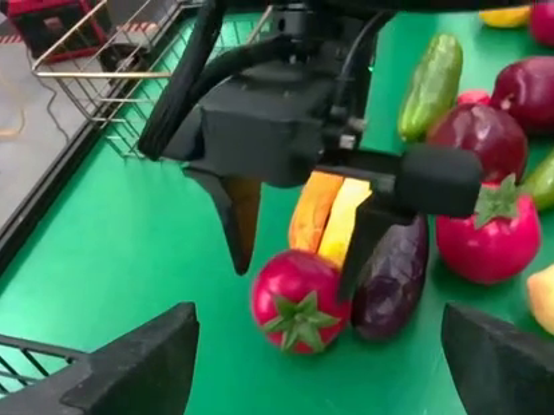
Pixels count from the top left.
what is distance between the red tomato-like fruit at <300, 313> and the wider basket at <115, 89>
Roughly 18.0 inches in a straight line.
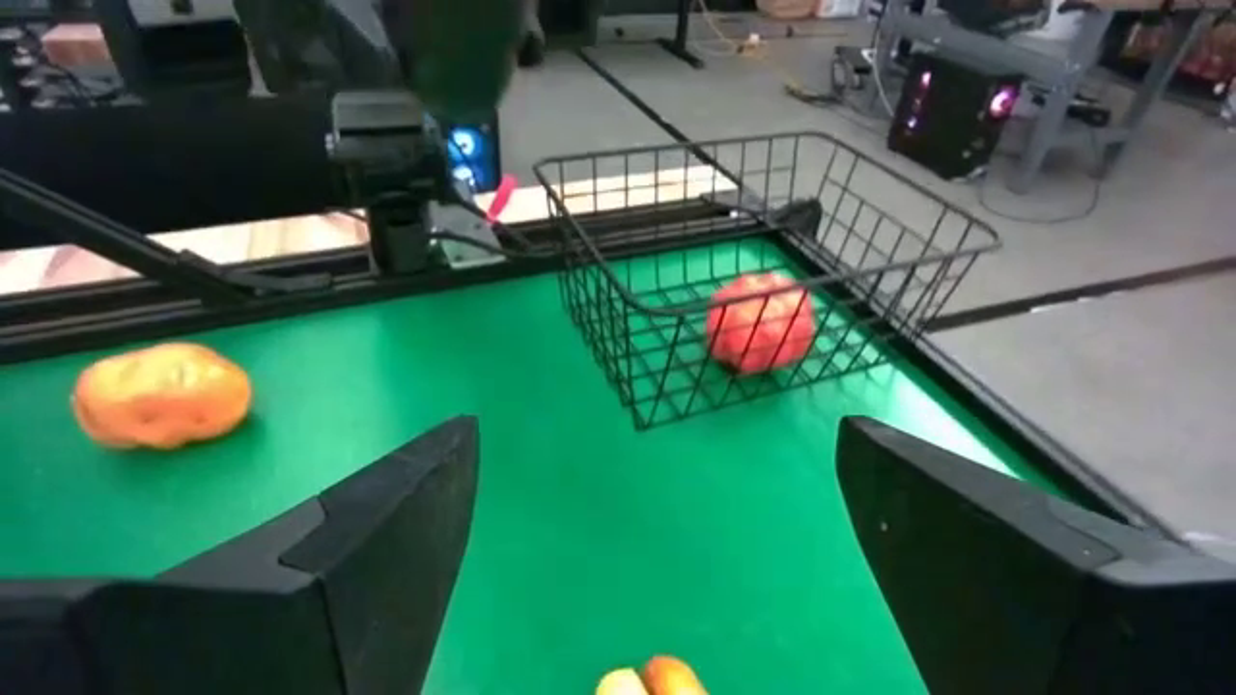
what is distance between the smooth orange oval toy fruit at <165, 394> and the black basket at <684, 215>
Roughly 19.4 inches in a straight line.
